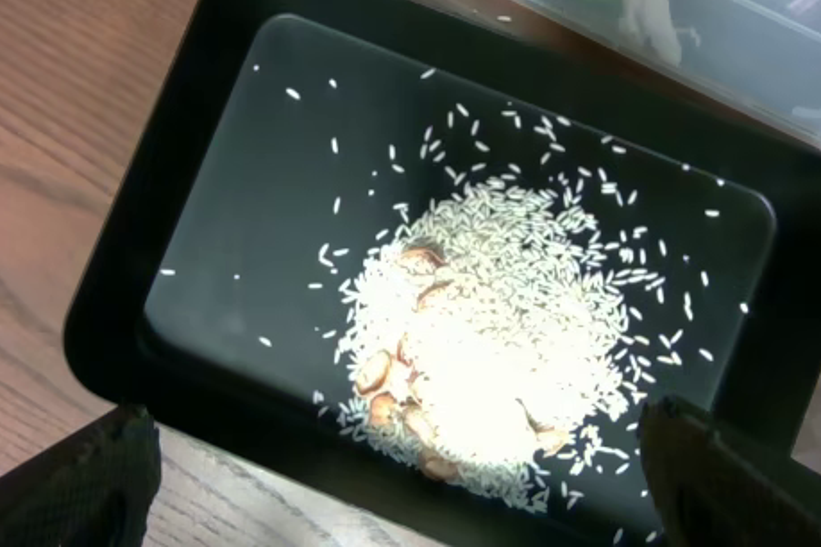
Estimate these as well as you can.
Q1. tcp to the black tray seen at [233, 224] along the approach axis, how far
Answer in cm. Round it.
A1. 16 centimetres more.

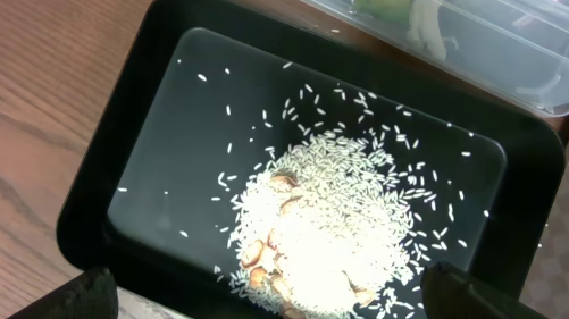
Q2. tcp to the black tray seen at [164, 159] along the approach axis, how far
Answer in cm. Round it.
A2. 16 centimetres more.

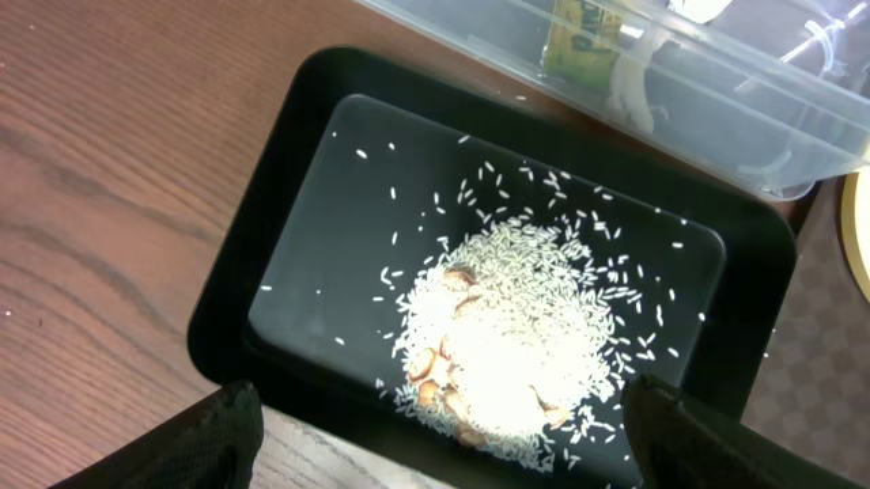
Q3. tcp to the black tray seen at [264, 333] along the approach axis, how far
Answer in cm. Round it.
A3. 14 centimetres more.

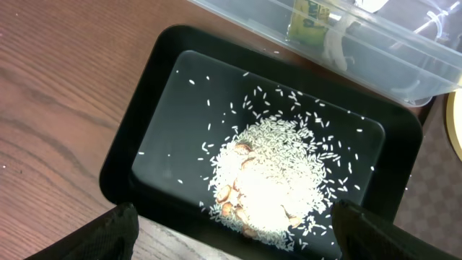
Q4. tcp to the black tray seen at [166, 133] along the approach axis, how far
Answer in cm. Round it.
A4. 16 centimetres more.

